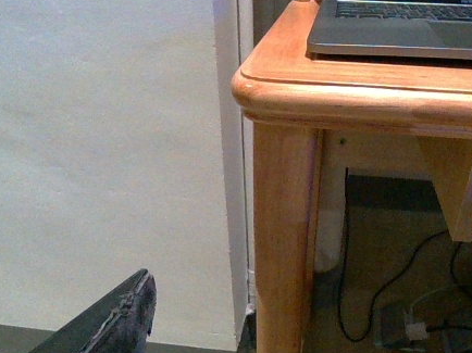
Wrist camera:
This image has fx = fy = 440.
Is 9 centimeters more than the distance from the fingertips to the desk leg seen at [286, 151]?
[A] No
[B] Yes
[A]
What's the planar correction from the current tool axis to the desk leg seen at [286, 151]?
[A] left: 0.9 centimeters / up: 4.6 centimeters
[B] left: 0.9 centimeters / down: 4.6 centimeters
[B]
